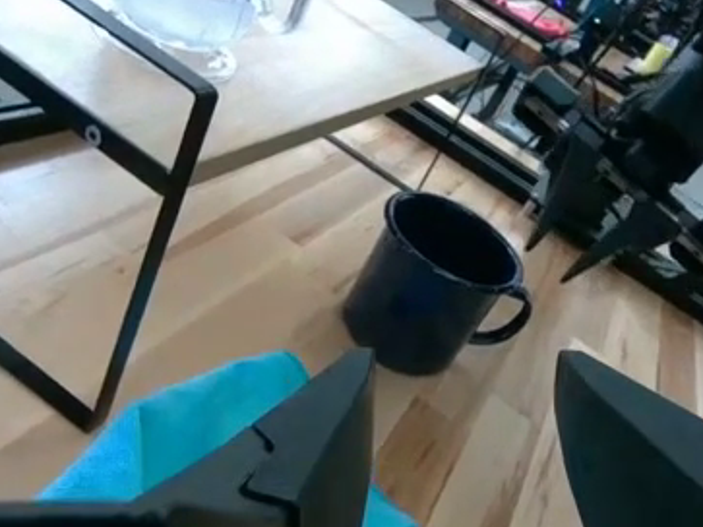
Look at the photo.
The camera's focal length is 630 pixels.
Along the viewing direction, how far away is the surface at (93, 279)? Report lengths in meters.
0.382 meters

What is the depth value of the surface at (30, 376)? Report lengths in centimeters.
31.8 centimeters

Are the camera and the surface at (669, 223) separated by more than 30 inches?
No

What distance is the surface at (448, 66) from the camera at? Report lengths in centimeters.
50.4 centimeters

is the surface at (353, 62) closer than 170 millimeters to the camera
No

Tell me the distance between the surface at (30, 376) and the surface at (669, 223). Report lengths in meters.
0.374 meters

